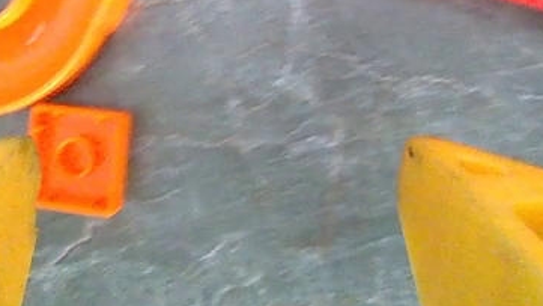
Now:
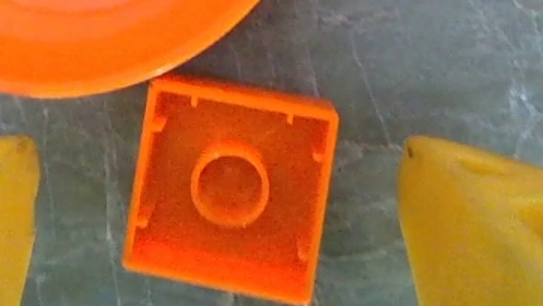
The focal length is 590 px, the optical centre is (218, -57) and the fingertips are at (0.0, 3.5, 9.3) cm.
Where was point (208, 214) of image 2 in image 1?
[62, 172]
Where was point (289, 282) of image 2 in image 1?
[101, 206]
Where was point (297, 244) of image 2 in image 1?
[106, 186]
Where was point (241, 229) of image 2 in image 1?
[81, 180]
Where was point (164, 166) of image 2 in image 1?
[42, 149]
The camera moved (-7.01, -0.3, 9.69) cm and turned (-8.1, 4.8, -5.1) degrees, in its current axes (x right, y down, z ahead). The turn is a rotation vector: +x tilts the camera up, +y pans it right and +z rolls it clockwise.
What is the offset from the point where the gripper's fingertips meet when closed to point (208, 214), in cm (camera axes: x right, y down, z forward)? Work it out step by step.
Match in image 1: (62, 172)
Lens distortion: small
With the camera's turn undone = (62, 172) rotated by (8.1, -4.8, 5.1) degrees = (0, 69)
Disparity in x = 0 − 208 = -208 px
Pixels from centre = 0 − 218 = -218 px
Depth = (focal length × move right − pixels from centre × move ahead) / disparity = (590 × (-7.01) − (-218) × 9.69) / (-208) = (-4135.9 − (-2112.42)) / (-208) = -2023.48 / (-208) = 9.7 cm
Right of the camera = (x − centre x) × depth / focal length = (208 − 218) × 9.7 / 590 = -0.2 cm
Down from the camera = (y − centre y) × depth / focal length = (214 − (-57)) × 9.7 / 590 = 4.5 cm
From the fingertips = (right, down, depth) − fingertips = (-0.2, 4.5, 9.7) − (0.0, 3.5, 9.3) = (-0.2, 1.0, 0.4) cm
Between the fingers? maybe
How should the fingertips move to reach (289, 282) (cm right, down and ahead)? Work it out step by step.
Match in image 1: (101, 206)
Lens distortion: small
With the camera's turn undone = (101, 206) rotated by (8.1, -4.8, 5.1) degrees = (37, 103)
Disparity in x = 37 − 289 = -252 px
Pixels from centre = 37 − 218 = -181 px
Depth = (focal length × move right − pixels from centre × move ahead) / disparity = (590 × (-7.01) − (-181) × 9.69) / (-252) = (-4135.9 − (-1753.89)) / (-252) = -2382.01 / (-252) = 9.5 cm
Right of the camera = (x − centre x) × depth / focal length = (289 − 218) × 9.5 / 590 = 1.1 cm
Down from the camera = (y − centre y) × depth / focal length = (282 − (-57)) × 9.5 / 590 = 5.5 cm
From the fingertips = (right, down, depth) − fingertips = (1.1, 5.5, 9.5) − (0.0, 3.5, 9.3) = (1.1, 2.0, 0.2) cm
Between the fingers? no
